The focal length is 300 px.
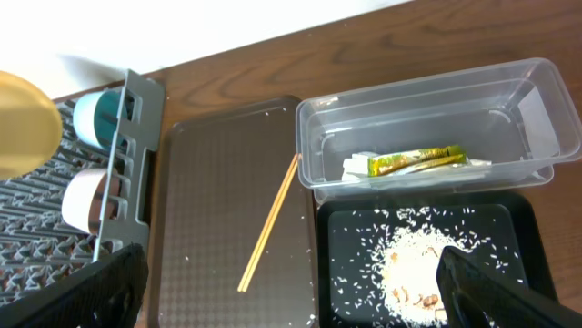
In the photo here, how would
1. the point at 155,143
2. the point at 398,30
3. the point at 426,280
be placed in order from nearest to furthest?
1. the point at 426,280
2. the point at 398,30
3. the point at 155,143

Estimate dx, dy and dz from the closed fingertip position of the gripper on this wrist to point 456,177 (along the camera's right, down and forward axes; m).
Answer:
(0.218, -0.016, 0.284)

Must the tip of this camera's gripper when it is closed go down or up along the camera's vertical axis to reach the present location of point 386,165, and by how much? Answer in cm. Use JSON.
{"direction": "up", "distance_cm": 3.1}

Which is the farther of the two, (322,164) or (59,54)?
(59,54)

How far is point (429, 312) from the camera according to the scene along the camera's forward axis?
37.8 centimetres

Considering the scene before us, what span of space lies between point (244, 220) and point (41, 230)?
45.5cm

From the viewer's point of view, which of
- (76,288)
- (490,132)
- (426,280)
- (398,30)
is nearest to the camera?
(76,288)

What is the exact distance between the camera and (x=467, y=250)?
38.9 cm

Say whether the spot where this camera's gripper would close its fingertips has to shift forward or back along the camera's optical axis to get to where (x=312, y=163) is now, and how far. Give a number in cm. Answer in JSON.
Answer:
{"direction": "forward", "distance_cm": 34.1}

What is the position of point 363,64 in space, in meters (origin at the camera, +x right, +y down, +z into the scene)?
(0.137, -0.179, 0.538)

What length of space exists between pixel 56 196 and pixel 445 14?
85.5cm

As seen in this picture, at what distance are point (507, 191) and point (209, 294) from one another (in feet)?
1.532

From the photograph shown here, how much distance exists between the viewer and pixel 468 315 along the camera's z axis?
8.2 cm

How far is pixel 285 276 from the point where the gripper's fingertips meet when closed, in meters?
0.383

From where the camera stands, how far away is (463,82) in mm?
395

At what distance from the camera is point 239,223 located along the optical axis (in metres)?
0.505

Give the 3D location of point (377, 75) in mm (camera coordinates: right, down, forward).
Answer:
(159, -154, 521)

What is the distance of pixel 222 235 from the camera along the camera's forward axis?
0.507 meters

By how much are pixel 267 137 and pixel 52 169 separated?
17.83 inches

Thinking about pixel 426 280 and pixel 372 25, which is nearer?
pixel 426 280

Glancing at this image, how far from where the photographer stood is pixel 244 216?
0.507 meters

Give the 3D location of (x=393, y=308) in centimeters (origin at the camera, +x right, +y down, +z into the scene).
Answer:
(14.1, 19.5, 39.3)

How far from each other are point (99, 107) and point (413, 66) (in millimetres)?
563

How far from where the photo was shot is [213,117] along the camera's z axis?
0.598 meters

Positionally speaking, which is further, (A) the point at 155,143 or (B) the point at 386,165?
(A) the point at 155,143

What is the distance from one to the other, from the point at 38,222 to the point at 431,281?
0.767 meters

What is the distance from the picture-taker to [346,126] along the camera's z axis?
49.0 cm
